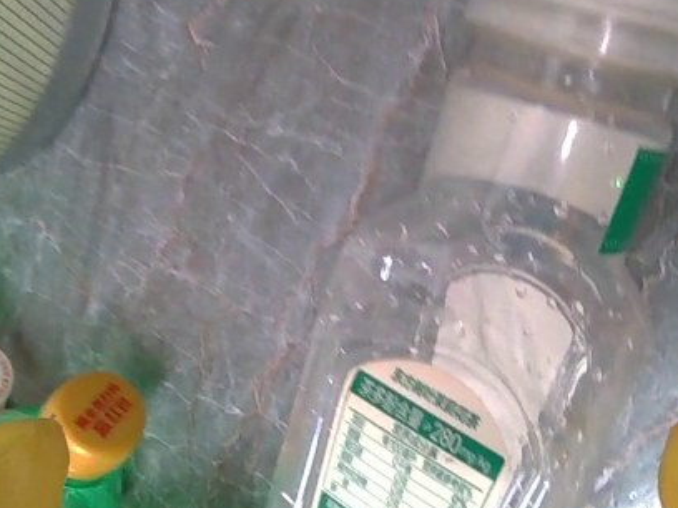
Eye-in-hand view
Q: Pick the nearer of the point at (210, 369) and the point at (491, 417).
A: point at (491, 417)
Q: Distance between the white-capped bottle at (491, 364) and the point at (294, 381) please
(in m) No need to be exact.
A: 0.10
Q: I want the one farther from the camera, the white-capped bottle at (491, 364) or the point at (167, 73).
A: point at (167, 73)
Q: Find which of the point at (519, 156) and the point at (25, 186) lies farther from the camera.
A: point at (25, 186)
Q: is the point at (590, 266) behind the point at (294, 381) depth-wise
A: No
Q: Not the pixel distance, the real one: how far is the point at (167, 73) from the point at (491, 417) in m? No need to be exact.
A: 0.15
